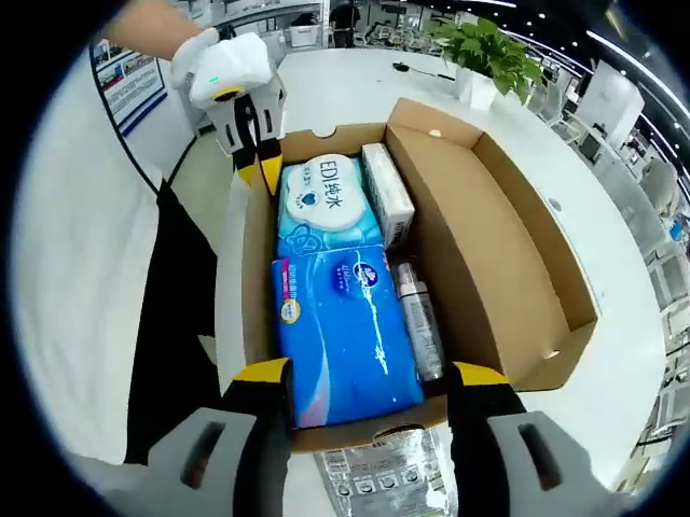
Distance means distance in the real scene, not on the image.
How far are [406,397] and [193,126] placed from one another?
2.914 meters

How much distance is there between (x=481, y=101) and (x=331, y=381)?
823 millimetres

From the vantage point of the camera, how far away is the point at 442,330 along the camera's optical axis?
0.612 ft

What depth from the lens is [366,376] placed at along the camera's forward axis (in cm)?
14.0

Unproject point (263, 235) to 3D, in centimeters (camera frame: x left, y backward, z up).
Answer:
(9.4, -20.1, 2.7)

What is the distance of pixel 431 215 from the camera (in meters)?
0.187

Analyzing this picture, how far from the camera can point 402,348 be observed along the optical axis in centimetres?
15.3

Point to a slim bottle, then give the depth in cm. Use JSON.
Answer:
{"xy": [418, 323], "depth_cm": 18.9}

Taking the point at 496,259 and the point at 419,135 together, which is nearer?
the point at 496,259

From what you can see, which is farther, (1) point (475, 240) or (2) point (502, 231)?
(2) point (502, 231)

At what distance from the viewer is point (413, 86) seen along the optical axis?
1.912ft

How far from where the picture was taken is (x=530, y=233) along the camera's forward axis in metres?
0.223

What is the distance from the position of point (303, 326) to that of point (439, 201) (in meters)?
0.146

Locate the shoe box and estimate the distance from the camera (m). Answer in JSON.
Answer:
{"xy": [507, 247], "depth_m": 0.189}

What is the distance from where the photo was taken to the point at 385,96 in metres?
0.503

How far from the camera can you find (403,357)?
150mm

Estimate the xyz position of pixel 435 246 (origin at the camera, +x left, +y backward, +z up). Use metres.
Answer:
(-0.062, -0.188, 0.015)

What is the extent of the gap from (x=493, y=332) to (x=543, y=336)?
83 mm

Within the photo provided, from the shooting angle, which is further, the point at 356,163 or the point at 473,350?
the point at 356,163
